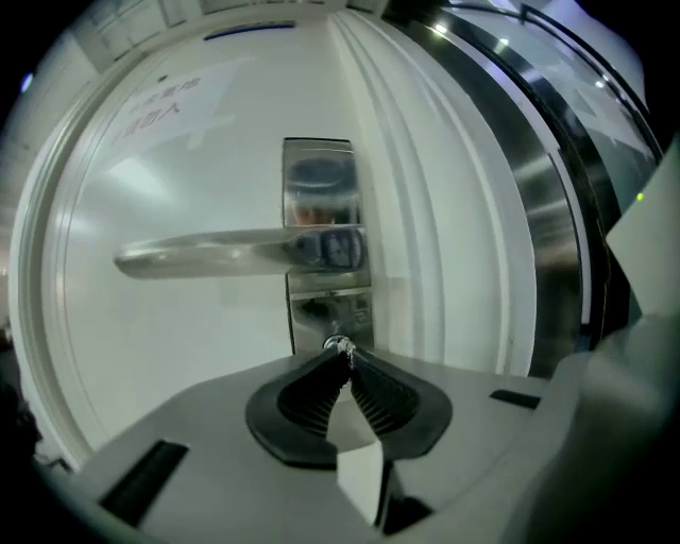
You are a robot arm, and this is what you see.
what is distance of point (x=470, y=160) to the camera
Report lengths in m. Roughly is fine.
About 0.11 meters
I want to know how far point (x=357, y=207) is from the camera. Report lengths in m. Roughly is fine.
About 0.13 meters
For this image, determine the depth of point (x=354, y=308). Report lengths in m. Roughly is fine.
About 0.12 meters
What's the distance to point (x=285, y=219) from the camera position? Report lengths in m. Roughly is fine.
About 0.12 meters
